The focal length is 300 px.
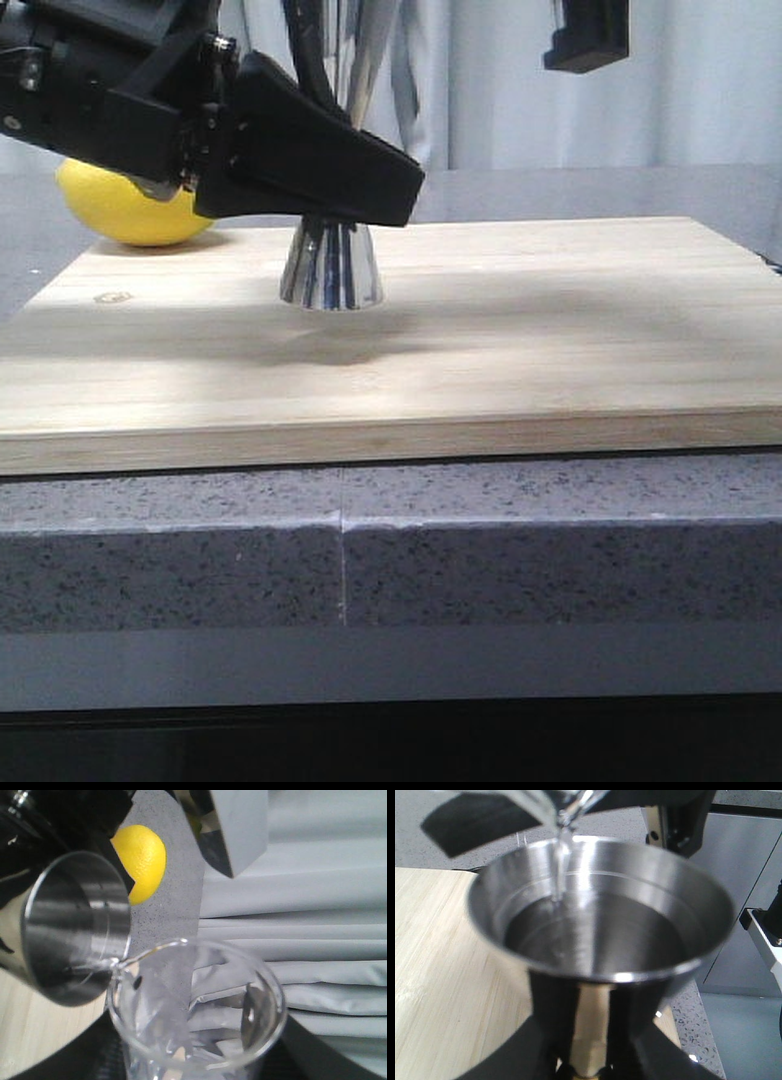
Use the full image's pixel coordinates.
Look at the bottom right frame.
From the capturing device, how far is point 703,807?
110 mm

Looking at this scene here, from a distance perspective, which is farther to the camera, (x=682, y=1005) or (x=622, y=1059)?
(x=682, y=1005)

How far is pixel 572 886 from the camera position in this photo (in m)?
0.117

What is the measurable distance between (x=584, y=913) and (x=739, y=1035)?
127.6 centimetres

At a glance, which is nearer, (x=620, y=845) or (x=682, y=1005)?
(x=620, y=845)

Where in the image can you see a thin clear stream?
(559, 862)

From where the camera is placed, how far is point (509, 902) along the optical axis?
0.101 metres

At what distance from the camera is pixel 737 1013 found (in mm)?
1237

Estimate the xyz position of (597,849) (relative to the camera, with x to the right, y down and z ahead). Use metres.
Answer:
(0.003, -0.027, 0.111)

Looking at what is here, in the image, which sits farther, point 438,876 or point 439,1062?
point 438,876

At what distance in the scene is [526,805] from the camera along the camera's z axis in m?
0.067

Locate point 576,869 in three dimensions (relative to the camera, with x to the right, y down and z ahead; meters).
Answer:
(-0.005, -0.021, 0.115)

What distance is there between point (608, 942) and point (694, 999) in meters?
0.143

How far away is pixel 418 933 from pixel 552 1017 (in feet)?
0.707

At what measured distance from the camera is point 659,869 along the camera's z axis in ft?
0.342

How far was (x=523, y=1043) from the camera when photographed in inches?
2.88

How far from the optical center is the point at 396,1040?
17.3 centimetres

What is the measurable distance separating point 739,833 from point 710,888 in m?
0.745
